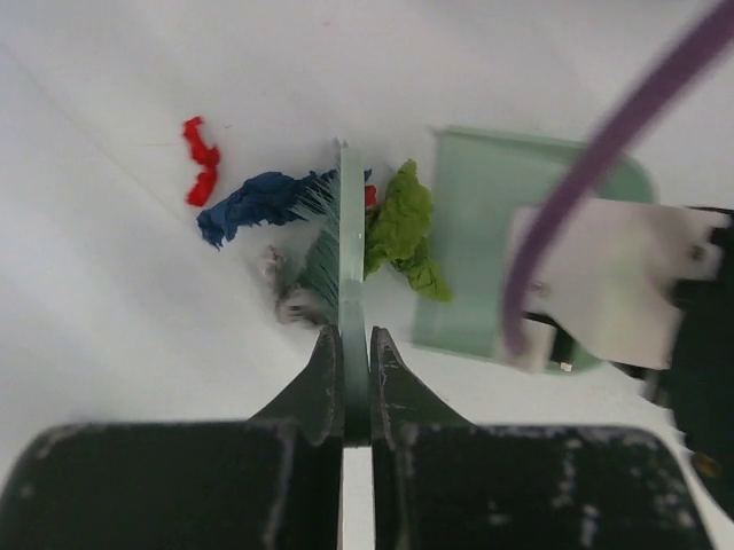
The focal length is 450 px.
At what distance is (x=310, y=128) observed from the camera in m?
0.288

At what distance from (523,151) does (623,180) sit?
0.224 ft

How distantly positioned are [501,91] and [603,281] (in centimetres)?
18.2

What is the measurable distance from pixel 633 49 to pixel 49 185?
1.270 feet

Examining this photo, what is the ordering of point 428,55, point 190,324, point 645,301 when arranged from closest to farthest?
point 645,301
point 428,55
point 190,324

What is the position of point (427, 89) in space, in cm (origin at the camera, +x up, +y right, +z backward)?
(12.0, 3.6, -28.4)

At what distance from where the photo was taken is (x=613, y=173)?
28.9 centimetres

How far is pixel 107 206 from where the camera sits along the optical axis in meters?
0.295

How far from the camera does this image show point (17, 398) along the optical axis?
1.021 feet

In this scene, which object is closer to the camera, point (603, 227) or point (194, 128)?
point (603, 227)

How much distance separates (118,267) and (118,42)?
0.472ft

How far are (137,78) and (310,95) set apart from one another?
112 mm

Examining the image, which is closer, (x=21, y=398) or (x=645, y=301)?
(x=645, y=301)

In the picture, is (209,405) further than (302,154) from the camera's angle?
Yes

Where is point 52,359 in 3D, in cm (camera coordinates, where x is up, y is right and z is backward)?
(-5.6, -22.1, -30.7)

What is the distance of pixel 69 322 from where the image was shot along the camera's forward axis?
0.998ft

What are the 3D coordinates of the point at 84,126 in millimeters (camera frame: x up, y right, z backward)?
(99, -187, -289)

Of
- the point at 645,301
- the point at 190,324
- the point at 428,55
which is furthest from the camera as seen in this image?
the point at 190,324

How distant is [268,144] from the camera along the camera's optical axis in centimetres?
28.9

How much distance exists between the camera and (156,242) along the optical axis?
0.297 metres

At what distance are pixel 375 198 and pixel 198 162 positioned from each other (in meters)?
0.117

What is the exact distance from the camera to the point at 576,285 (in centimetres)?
15.4

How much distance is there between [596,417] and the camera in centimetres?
31.0
